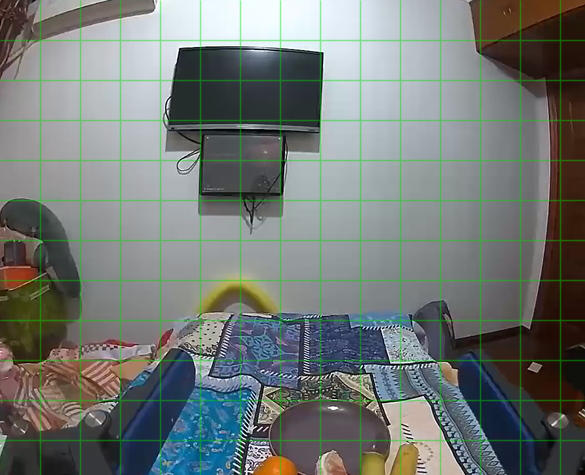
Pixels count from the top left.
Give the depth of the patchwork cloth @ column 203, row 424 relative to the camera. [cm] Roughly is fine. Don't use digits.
forty-five centimetres
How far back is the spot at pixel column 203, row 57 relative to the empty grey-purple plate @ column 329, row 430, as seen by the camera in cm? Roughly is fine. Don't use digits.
eighty-seven centimetres
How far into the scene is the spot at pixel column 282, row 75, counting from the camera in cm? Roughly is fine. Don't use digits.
one hundred forty centimetres
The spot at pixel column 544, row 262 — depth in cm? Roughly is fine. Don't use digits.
one hundred seventy-six centimetres
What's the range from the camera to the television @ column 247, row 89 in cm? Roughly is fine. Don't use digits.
one hundred thirty-nine centimetres
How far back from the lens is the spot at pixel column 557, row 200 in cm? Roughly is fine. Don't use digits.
one hundred sixty-four centimetres
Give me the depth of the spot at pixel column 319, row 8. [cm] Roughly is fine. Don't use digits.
one hundred forty-three centimetres
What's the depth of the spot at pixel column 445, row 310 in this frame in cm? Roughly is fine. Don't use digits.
one hundred fifty-eight centimetres
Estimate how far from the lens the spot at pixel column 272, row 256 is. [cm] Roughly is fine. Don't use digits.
one hundred fifty-eight centimetres
